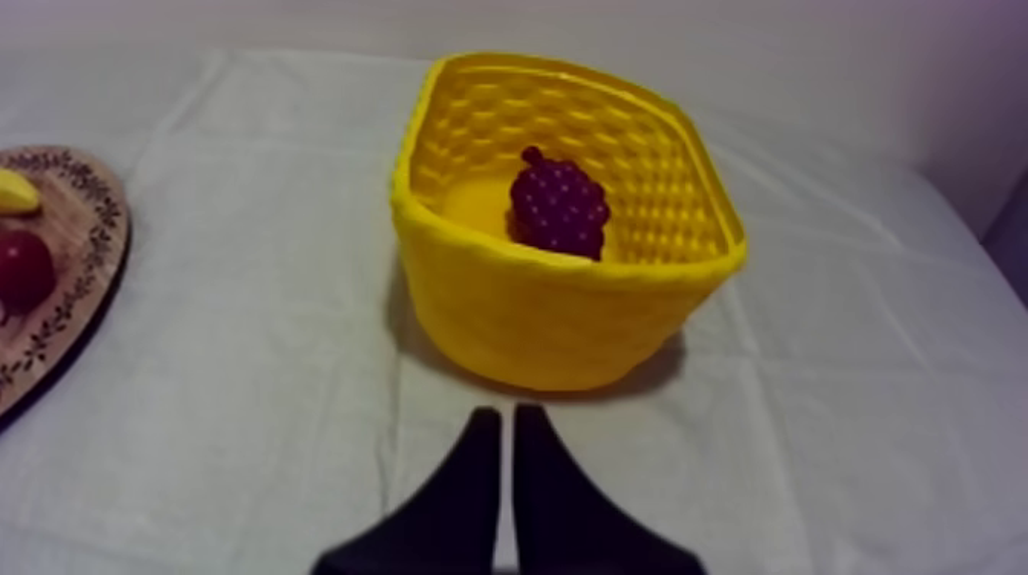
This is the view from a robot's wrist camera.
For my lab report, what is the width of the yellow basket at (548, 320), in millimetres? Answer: 156 millimetres
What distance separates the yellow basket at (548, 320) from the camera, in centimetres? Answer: 27.0 centimetres
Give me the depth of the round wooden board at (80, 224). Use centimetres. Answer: 32.3 centimetres
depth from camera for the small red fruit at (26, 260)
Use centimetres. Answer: 26.1 centimetres
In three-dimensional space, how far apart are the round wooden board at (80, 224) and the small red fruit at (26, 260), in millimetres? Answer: 69 millimetres
